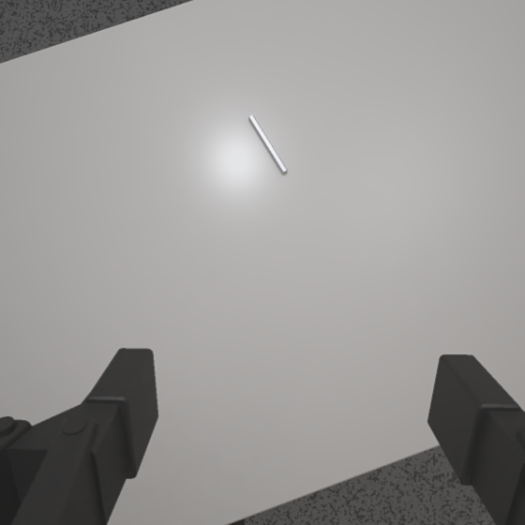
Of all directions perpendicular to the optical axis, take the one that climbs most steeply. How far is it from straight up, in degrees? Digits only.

83

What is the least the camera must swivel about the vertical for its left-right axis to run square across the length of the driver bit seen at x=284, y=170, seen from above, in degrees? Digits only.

27

